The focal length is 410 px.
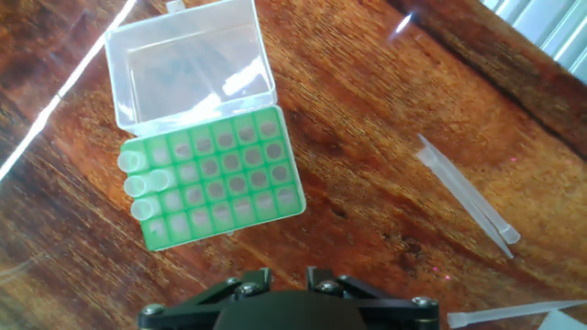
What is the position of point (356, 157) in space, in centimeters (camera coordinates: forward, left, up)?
(44.7, -6.5, 0.4)

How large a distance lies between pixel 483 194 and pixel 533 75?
138 millimetres

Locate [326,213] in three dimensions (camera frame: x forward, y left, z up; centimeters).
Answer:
(44.9, -3.3, -5.6)

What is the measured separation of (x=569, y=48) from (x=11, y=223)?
0.630 m

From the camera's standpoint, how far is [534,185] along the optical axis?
447 millimetres

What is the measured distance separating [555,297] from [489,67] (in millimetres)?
259

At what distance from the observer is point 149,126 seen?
0.328m

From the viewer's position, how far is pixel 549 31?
0.446 meters

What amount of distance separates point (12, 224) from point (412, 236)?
433 mm

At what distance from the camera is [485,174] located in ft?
1.468

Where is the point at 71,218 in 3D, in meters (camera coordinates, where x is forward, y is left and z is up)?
(0.450, 0.242, -0.062)

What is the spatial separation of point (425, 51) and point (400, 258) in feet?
0.737

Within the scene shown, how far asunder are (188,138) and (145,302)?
233 mm

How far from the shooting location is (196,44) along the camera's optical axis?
44.1 centimetres

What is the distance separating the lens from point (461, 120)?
44.7 centimetres

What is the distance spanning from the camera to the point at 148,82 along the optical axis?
1.453 feet

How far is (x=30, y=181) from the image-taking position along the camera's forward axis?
44.9cm

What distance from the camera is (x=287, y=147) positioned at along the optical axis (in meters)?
0.314
